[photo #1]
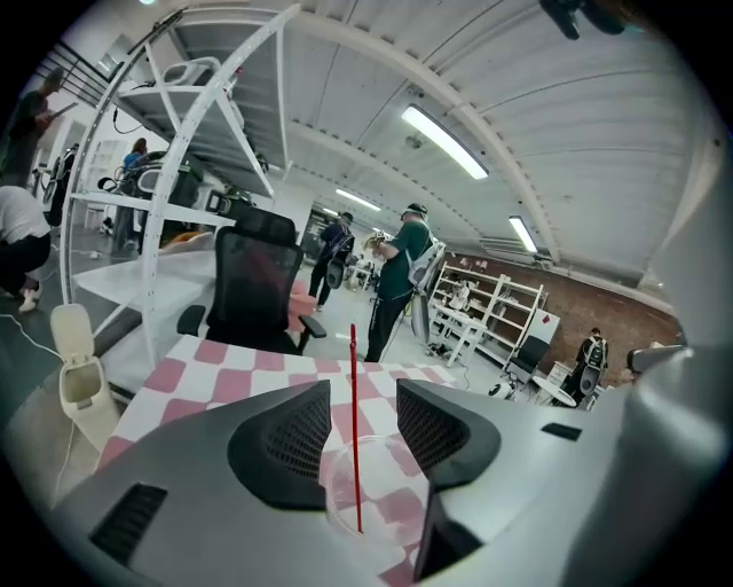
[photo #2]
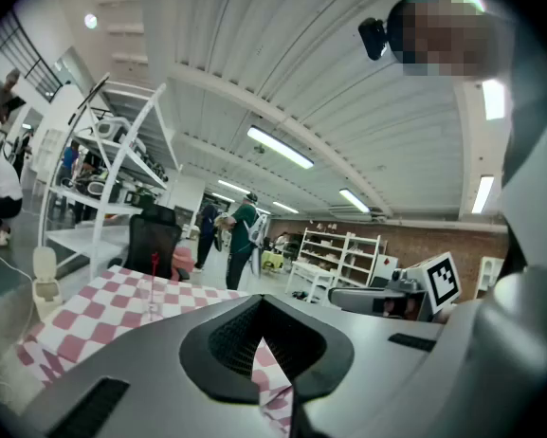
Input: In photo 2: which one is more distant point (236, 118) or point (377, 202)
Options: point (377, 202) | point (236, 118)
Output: point (377, 202)
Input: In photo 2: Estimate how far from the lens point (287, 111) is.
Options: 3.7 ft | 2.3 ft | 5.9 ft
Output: 5.9 ft
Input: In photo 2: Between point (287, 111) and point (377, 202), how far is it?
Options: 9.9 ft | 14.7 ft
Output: 9.9 ft
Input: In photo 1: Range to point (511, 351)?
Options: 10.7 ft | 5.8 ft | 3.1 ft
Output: 10.7 ft
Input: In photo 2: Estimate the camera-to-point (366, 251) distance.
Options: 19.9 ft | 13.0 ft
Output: 13.0 ft
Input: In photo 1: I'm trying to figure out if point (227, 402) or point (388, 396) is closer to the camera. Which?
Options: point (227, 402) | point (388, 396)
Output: point (227, 402)
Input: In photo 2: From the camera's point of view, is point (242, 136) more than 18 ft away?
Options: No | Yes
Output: No
